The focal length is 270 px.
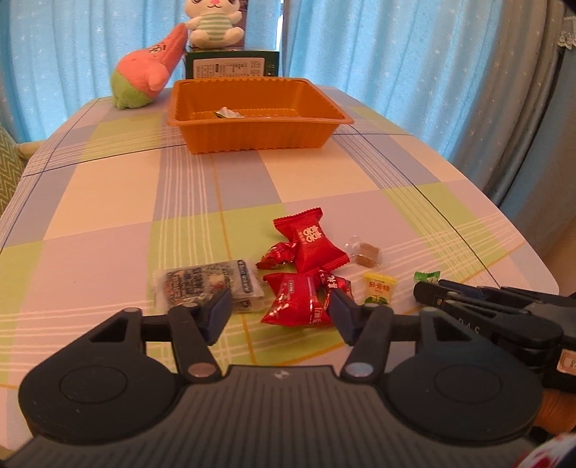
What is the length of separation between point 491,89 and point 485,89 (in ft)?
0.178

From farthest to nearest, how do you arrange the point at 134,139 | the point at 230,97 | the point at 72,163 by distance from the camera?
the point at 230,97 > the point at 134,139 > the point at 72,163

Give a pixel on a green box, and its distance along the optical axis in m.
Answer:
(230,65), 0.488 m

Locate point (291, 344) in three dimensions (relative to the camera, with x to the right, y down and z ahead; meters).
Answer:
(0.008, 0.088, 0.190)

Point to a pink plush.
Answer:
(148, 73)

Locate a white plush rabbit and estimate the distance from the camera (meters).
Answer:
(214, 25), 0.434 meters

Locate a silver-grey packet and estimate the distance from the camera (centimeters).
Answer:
[205, 284], 19.6 centimeters

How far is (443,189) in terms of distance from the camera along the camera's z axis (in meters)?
0.390

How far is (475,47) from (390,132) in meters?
0.704

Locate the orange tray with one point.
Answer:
(259, 122)

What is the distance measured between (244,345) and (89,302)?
0.473 ft

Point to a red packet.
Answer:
(295, 302)

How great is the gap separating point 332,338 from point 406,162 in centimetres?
37.2

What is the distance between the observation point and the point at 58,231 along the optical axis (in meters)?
0.236

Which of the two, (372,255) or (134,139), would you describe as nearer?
(372,255)

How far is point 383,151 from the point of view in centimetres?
45.9

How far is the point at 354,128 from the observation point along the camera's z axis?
0.518 metres

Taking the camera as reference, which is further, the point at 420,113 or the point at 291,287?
the point at 420,113

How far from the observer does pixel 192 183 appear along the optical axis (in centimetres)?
32.6

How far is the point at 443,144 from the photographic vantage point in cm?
94.6

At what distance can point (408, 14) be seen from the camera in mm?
618

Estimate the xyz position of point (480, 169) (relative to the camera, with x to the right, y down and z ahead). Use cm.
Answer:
(98.6, -28.9, 103.6)

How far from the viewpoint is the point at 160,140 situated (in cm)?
40.5
